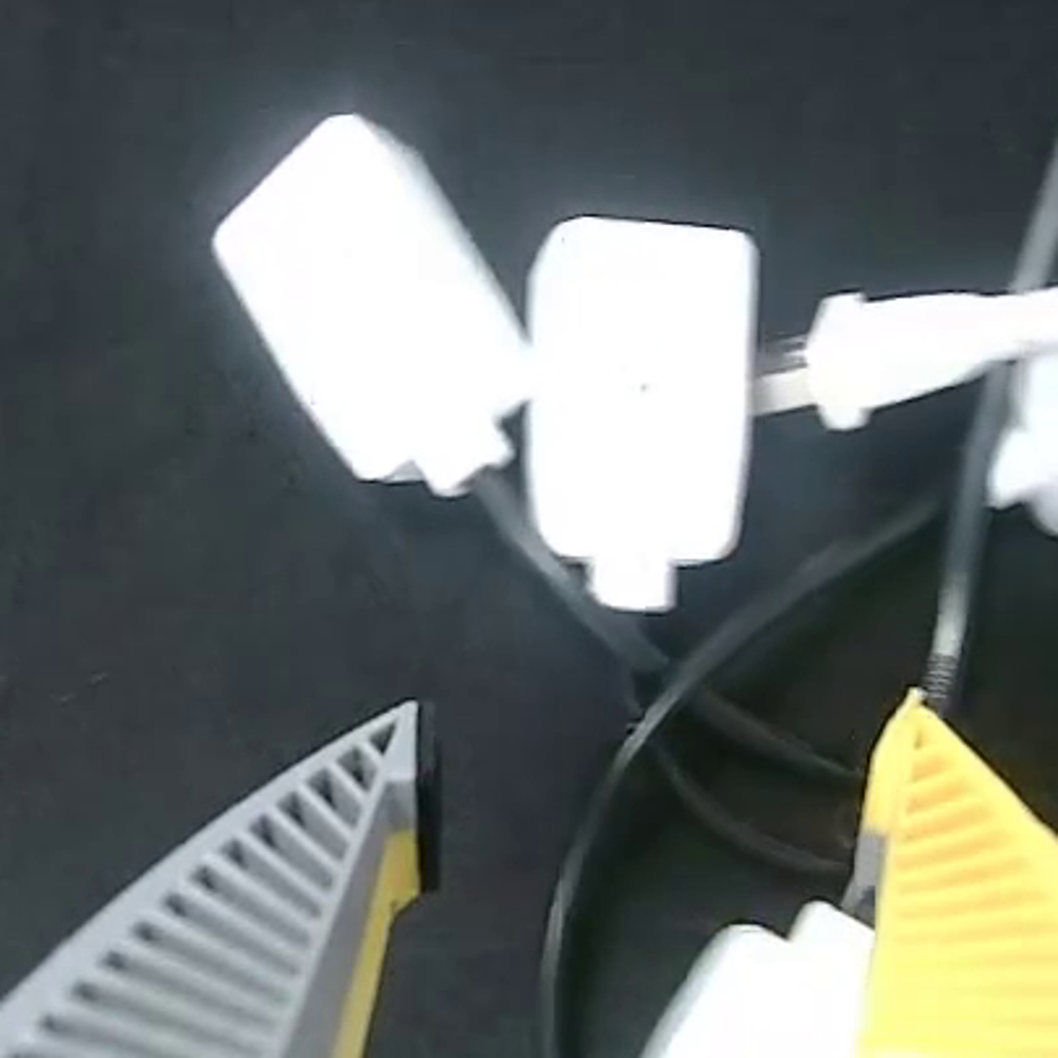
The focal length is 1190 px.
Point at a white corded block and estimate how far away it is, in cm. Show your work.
Location: (382, 317)
Opposite edges: (285, 157), (477, 472)
Apparent size = sqrt((477 - 285)^2 + (472 - 157)^2) = 369 px
Actual size ≈ 5.5 cm
Distance = focal length * actual size / apparent size = 1190 * 5.5 / 369 = 17.7 cm
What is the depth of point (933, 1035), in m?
0.08
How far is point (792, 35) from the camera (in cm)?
20.5
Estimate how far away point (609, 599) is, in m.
0.17
